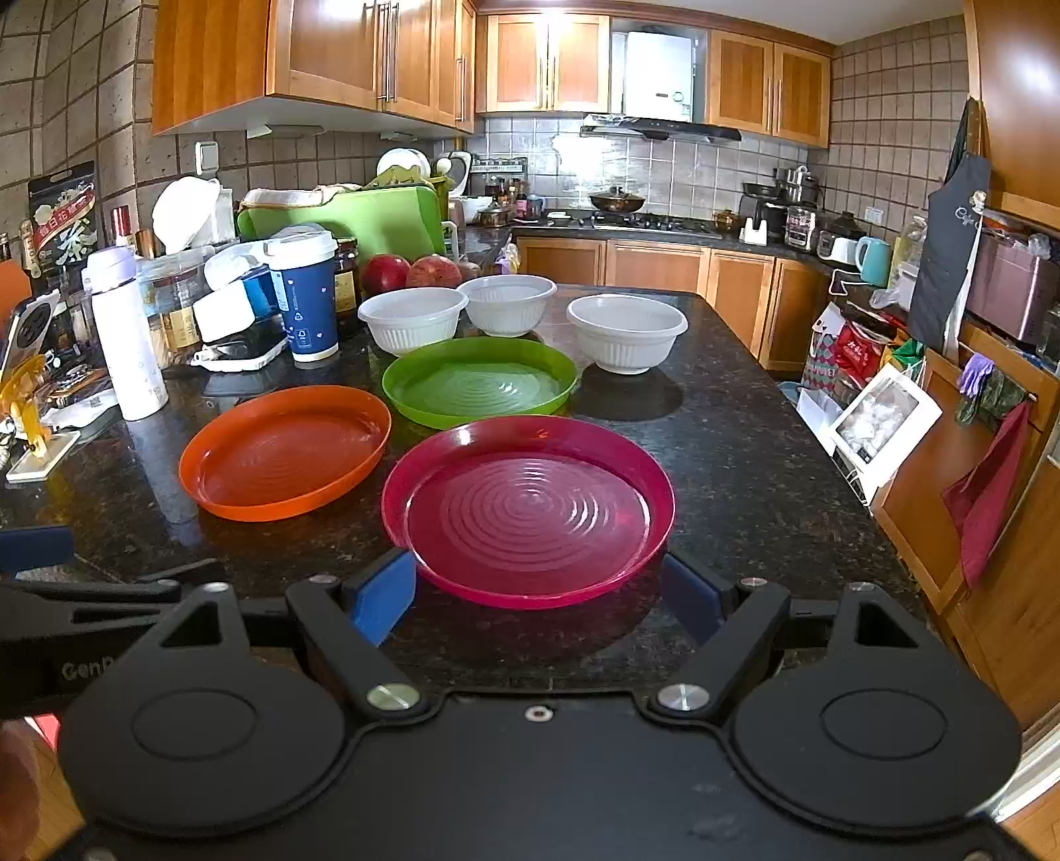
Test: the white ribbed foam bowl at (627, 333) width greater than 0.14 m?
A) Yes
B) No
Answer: B
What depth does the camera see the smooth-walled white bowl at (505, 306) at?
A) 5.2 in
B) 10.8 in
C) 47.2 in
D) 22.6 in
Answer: D
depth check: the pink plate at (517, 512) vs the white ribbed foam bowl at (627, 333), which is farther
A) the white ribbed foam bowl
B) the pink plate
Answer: A
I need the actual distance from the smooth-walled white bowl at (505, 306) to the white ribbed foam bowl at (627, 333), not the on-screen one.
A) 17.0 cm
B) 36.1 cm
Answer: A
